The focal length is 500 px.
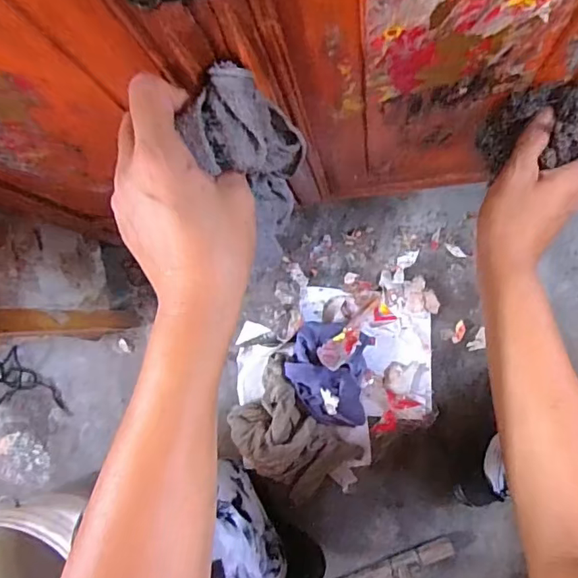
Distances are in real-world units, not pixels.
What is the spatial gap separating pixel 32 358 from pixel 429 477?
0.68 metres

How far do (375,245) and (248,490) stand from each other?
0.42 meters

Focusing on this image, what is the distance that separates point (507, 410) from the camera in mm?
354

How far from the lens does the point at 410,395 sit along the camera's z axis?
77.4cm

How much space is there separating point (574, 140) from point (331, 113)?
0.603 feet

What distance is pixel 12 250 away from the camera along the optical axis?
62.7 cm

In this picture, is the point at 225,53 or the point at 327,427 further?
the point at 327,427

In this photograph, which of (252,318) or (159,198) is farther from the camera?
(252,318)

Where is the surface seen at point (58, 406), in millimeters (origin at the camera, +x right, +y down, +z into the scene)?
(-379, 204, 886)

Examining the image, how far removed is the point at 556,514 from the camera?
31.1 cm

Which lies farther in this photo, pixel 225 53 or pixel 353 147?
pixel 353 147

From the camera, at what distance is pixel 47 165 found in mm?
474

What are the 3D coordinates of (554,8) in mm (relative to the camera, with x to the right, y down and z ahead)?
(151, -156, 290)

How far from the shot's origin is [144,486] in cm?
29.0

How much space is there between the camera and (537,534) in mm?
317

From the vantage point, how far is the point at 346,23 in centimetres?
30.5

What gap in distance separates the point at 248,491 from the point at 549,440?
1.500 feet

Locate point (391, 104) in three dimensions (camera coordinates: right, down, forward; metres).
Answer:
(0.082, -0.138, 0.401)

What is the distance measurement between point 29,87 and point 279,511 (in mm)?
640

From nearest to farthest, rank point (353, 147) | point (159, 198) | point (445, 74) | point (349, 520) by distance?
point (159, 198)
point (445, 74)
point (353, 147)
point (349, 520)

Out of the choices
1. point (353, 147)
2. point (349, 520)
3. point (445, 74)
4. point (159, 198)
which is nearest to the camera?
point (159, 198)

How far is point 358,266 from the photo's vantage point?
80.8cm

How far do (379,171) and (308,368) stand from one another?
33.8cm
